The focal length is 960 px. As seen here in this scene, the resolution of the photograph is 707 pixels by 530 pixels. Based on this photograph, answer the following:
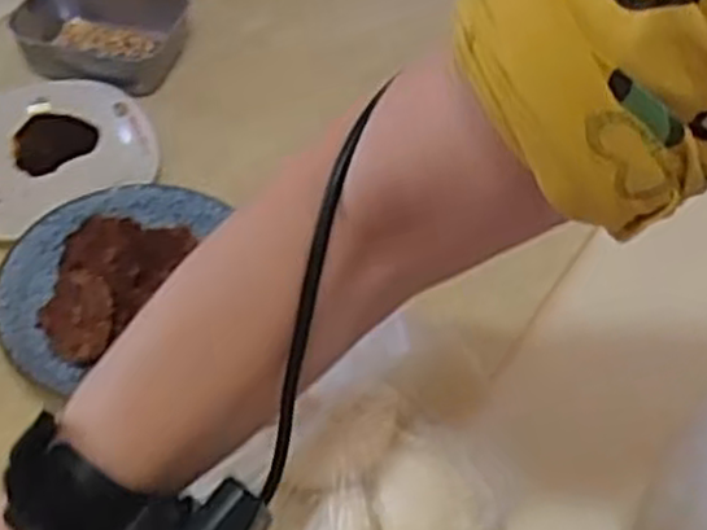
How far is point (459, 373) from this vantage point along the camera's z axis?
52.0cm

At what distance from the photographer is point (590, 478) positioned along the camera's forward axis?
2.162 feet

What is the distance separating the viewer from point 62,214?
63.5 centimetres

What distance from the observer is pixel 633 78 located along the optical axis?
268 mm

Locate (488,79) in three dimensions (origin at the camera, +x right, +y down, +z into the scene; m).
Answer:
(0.038, -0.053, 0.278)

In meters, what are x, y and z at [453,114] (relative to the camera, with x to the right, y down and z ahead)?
(0.033, -0.050, 0.321)

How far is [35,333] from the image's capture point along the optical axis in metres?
0.595

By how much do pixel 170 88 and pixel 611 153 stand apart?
0.540m

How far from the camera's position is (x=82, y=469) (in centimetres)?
32.9

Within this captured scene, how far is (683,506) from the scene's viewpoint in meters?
0.473

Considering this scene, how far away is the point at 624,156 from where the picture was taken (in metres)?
0.277

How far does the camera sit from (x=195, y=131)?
2.440 ft

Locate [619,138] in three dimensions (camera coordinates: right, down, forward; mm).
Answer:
(74, -36, 274)
